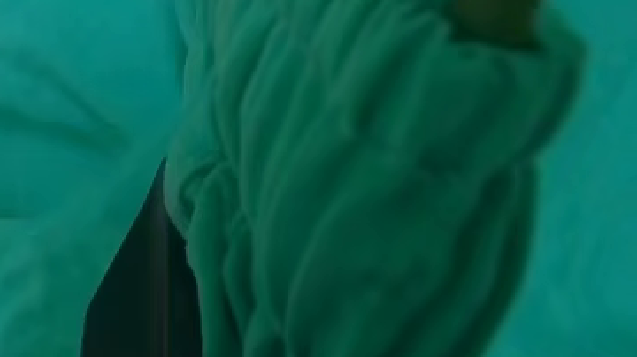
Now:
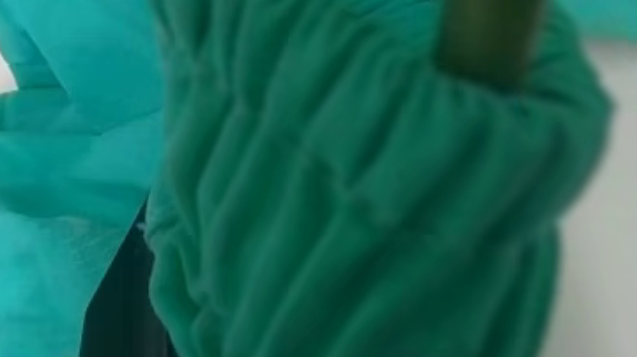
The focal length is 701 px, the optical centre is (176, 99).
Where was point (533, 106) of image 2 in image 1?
on the gripper
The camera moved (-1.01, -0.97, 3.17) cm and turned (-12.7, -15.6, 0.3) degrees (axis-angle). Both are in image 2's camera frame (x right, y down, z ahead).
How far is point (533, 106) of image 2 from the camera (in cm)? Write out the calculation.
Match in image 1: it moves with the camera, so can't triangulate
Depth by eye ≈ 7.3 cm
